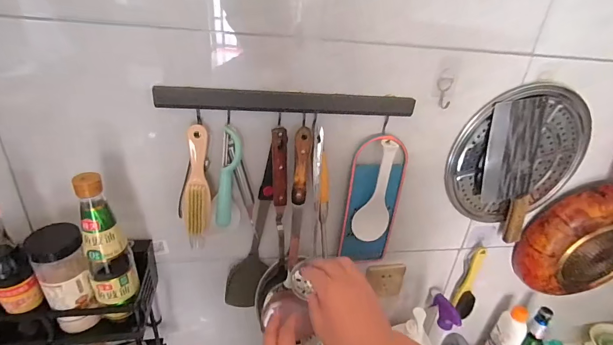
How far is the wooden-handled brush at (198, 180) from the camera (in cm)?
50.5
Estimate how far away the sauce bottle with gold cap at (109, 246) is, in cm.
48.6
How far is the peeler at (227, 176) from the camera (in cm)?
51.4
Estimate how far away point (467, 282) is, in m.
0.726
